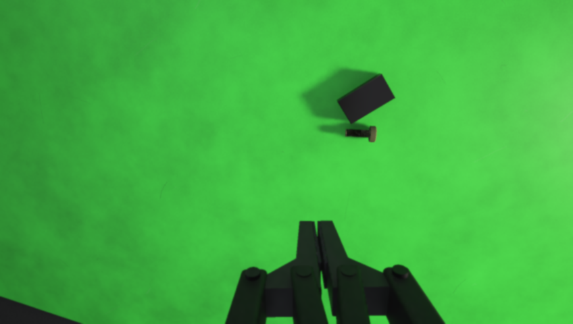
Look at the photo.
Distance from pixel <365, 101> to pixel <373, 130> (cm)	2.7 cm
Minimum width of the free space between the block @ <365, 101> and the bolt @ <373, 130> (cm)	0.5 cm
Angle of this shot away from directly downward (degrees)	20 degrees
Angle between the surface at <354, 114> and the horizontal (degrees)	0 degrees
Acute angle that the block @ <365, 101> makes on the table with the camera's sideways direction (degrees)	34 degrees
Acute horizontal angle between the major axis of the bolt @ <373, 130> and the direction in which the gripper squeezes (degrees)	3 degrees
